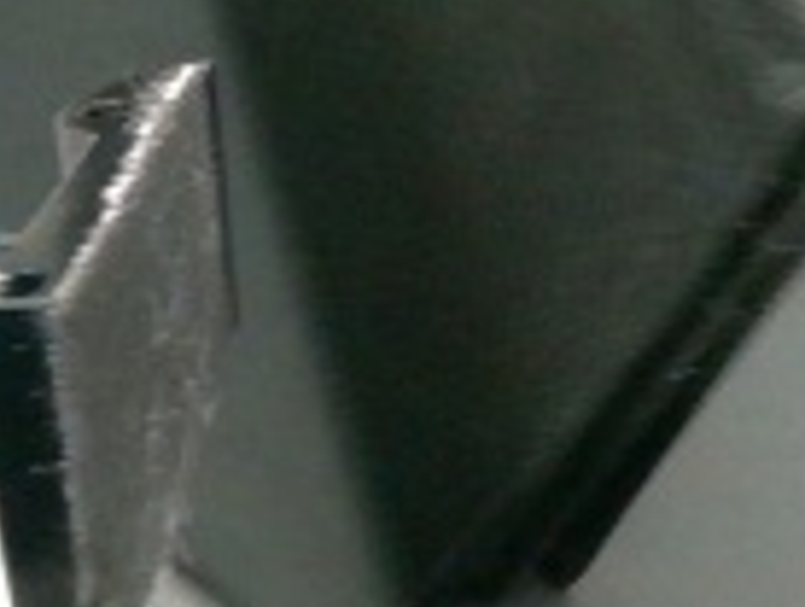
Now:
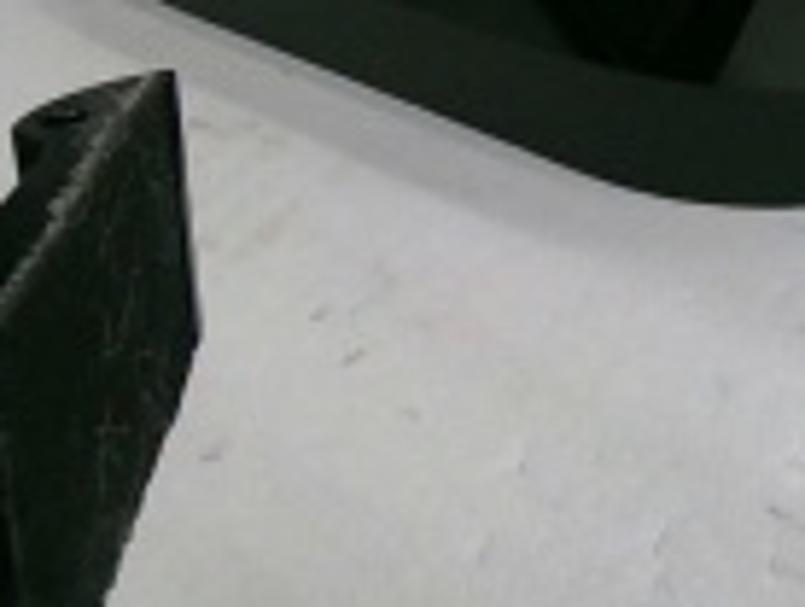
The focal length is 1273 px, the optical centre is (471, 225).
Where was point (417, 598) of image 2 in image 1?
out of view
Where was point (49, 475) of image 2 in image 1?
on the gripper
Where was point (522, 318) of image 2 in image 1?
out of view
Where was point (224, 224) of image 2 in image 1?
out of view
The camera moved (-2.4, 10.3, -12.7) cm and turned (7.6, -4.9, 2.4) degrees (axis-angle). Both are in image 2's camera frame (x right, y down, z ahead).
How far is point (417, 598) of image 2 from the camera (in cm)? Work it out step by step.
Match in image 1: out of view, so can't triangulate
Estimated depth ≈ 20.2 cm
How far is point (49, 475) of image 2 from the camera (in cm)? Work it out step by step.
Match in image 1: it moves with the camera, so can't triangulate
Estimated depth ≈ 8.3 cm
